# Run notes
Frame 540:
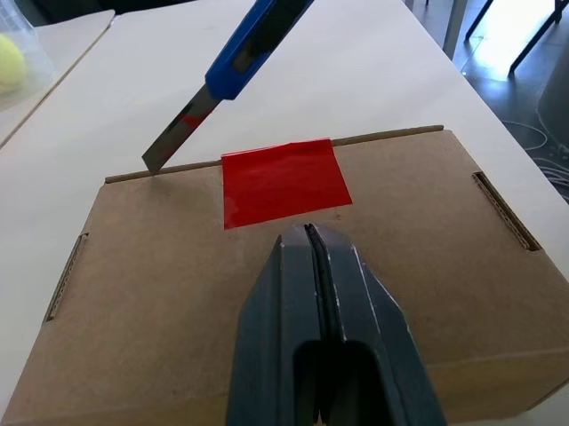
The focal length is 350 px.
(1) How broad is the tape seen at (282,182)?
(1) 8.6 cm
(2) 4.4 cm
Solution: 2
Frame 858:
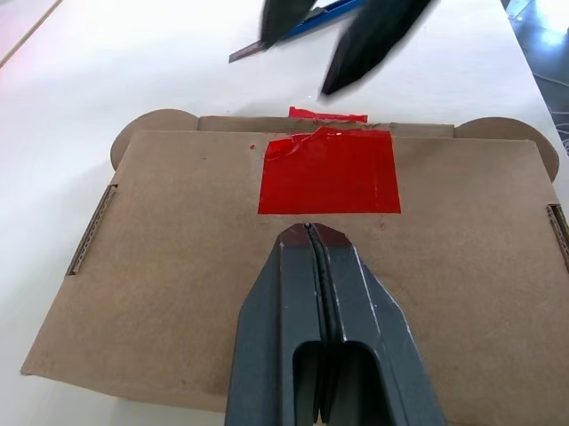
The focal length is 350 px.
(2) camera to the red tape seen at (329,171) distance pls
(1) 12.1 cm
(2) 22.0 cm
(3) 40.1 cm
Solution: 1
